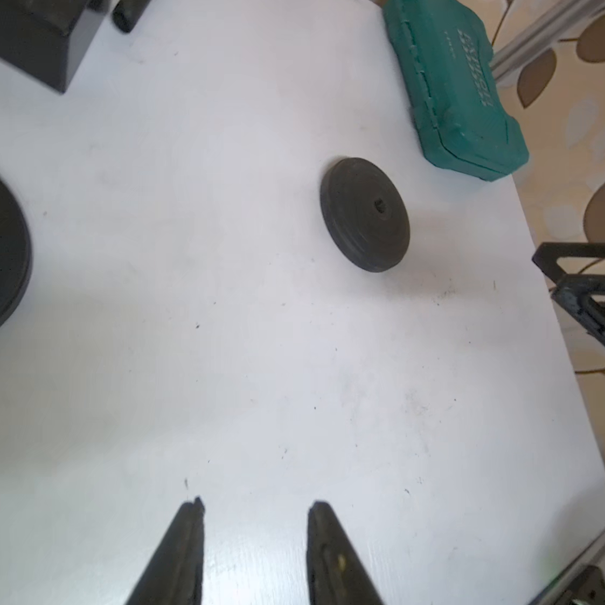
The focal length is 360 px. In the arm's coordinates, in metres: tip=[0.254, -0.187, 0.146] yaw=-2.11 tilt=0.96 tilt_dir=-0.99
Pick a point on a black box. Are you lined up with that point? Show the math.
Black box: pixel (37, 30)
Where the gripper would land if lowered vertically: (130, 491)
Gap right in the picture ≈ -0.088 m
Gap up in the picture ≈ 0.226 m
Picture right, in the arm's axes = (cos(yaw), sin(yaw)) = (cos(-2.11), sin(-2.11)) = (-0.513, -0.858)
Picture up, in the arm's axes = (-sin(yaw), cos(yaw)) = (0.858, -0.513)
Move = gap right × picture right + gap up × picture up = -0.088 × (-0.513, -0.858) + 0.226 × (0.858, -0.513) = (0.239, -0.040) m
Goal = tip + move = (0.254, -0.187) + (0.239, -0.040) = (0.493, -0.227) m
Length of the move = √(0.239² + (-0.040)²) = 0.242 m
Lined up (within 0.02 m)? 0.242 ≥ 0.02, so no
